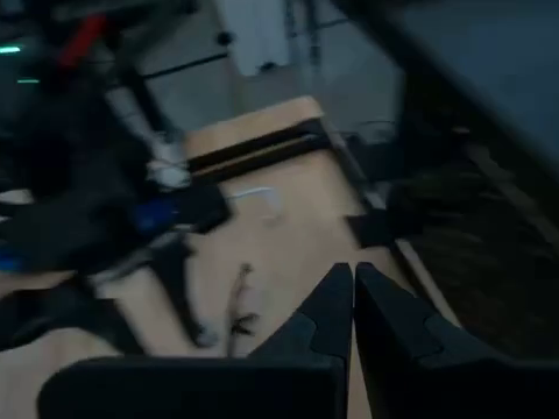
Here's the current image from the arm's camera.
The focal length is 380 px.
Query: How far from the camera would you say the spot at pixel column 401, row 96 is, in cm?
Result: Approx. 43.2 centimeters.
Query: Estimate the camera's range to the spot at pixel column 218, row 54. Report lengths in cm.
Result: Approx. 269.8 centimeters.
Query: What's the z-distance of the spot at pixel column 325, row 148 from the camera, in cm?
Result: Approx. 77.3 centimeters.
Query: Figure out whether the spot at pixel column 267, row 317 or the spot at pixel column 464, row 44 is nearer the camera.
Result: The spot at pixel column 464, row 44.
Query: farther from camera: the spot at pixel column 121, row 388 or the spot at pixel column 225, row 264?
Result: The spot at pixel column 225, row 264.
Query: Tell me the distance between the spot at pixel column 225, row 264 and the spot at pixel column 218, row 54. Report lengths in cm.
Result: Approx. 239.4 centimeters.
